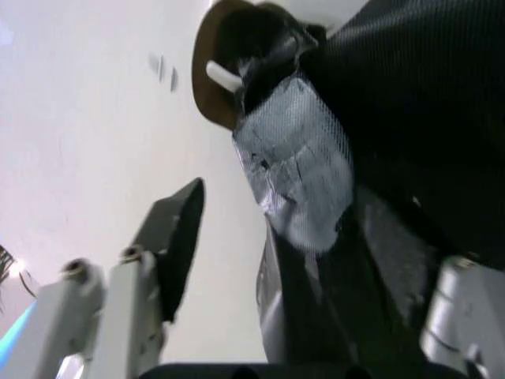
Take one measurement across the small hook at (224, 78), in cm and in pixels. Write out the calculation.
Physical span ≈ 2.0 cm
Edge pixels: (206, 67), (239, 87)
Span in the image = √((239 - 206)² + (87 - 67)²) = 39 px
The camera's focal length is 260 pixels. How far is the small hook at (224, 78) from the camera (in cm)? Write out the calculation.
Depth = focal length · physical span / span in the image = 260 · 2.0 / 39 = 13.3 cm
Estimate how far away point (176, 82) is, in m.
0.221
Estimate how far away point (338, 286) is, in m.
0.150
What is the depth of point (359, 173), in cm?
12.4
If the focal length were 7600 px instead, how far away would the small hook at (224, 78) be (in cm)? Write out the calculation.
Depth = focal length · physical span / span in the image = 7600 · 2.0 / 39 = 389.7 cm
